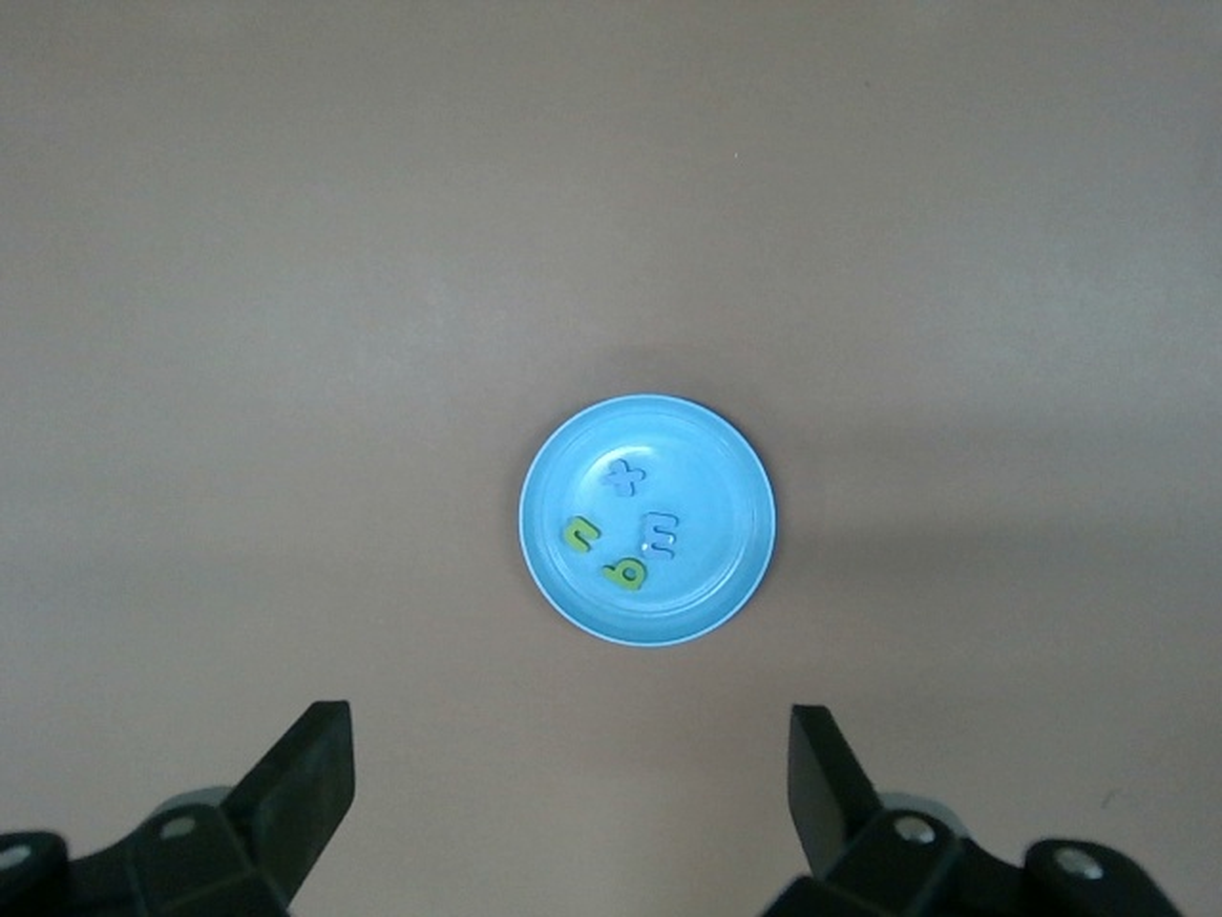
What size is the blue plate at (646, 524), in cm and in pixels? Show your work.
True size ≈ 19.8 cm
Opposite edges: (520, 519), (774, 519)
Apparent size = 774 - 520 = 254 px
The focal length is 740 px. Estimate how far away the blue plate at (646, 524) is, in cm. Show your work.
Depth = focal length × true size / apparent size = 740 × 19.8 / 254 = 57.7 cm
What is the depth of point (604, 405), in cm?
56.8
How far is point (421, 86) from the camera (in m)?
0.575
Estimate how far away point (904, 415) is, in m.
0.580
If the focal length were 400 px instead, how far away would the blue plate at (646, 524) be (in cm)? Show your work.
Depth = focal length × true size / apparent size = 400 × 19.8 / 254 = 31.2 cm
